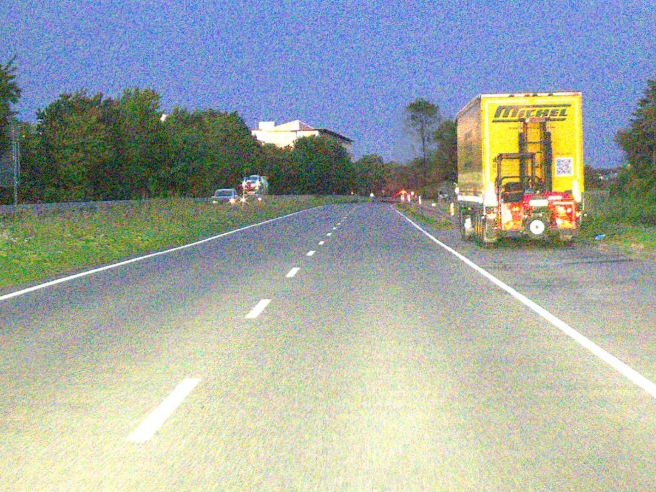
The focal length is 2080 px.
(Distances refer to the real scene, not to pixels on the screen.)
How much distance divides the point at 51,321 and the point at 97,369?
6.37 m

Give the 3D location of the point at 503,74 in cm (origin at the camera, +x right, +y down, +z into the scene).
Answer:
(444, -431, 5251)

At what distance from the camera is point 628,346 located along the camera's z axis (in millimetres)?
20170

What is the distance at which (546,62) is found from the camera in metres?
52.6

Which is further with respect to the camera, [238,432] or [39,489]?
[238,432]

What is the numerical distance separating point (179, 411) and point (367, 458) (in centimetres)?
272

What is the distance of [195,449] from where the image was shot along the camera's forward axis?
12.3 metres

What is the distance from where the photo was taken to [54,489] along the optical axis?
1066 centimetres

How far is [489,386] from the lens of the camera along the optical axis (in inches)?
642

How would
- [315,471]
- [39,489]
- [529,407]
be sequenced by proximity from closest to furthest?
[39,489], [315,471], [529,407]

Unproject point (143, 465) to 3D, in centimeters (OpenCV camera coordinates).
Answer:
(-103, 122, 1168)

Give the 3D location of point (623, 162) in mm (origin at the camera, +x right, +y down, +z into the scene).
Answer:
(7460, -2104, 52265)

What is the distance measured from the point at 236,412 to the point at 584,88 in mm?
39307

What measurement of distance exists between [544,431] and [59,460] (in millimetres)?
3186

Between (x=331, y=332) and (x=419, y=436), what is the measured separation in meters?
9.23

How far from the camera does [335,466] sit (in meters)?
11.6

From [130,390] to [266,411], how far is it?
70.6 inches

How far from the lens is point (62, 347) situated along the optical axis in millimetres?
19781

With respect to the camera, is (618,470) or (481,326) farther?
(481,326)

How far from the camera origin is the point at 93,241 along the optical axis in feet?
136

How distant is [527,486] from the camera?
10.8 metres

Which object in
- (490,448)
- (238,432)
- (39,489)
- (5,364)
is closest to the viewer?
(39,489)

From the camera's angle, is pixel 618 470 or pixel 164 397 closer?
pixel 618 470
